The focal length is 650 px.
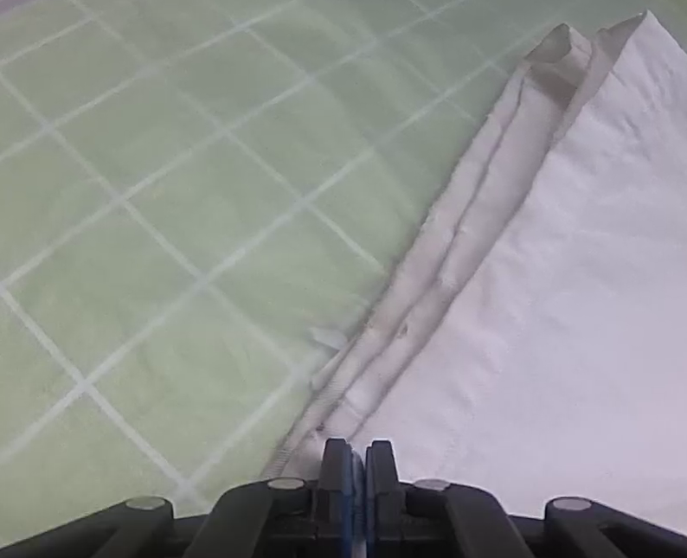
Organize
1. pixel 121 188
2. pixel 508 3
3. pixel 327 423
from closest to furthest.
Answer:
pixel 327 423
pixel 121 188
pixel 508 3

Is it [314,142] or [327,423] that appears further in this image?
[314,142]

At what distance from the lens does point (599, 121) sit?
0.234 metres

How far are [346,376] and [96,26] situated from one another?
162 mm

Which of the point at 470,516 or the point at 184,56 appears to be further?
the point at 184,56

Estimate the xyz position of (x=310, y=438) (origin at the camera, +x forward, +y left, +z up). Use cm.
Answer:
(16.7, 0.9, -4.2)

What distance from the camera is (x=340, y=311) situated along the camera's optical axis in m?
0.197

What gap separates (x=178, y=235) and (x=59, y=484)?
82 millimetres

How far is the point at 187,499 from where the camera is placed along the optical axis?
0.154 metres

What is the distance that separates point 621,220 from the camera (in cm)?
23.9

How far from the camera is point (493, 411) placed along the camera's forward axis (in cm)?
18.6

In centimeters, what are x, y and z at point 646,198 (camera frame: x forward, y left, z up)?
(24.8, -12.7, 3.5)

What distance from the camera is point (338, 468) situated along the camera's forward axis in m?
0.120

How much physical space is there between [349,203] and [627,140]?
12.2cm

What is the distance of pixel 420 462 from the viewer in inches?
6.51

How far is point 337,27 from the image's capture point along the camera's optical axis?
26.7 cm

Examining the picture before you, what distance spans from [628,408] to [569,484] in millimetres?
44

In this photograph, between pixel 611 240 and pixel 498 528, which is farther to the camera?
pixel 611 240

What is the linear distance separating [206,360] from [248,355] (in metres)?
0.012

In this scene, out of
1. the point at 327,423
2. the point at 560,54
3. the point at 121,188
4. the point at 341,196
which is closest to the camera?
the point at 327,423

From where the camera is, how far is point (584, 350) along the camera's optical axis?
0.212 meters

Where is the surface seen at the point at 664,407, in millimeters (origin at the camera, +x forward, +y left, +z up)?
(212, -117, -46)

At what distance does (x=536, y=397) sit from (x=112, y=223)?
0.142 meters
